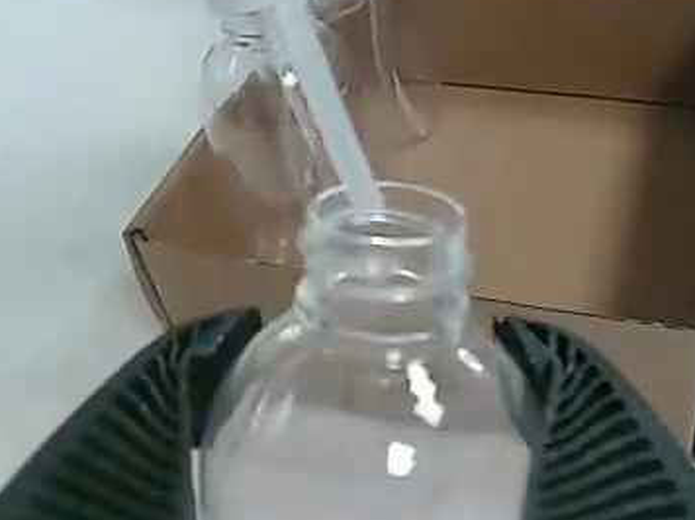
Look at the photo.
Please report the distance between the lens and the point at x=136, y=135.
~0.361 m.
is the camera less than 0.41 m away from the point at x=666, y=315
Yes.
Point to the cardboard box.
x=605, y=163
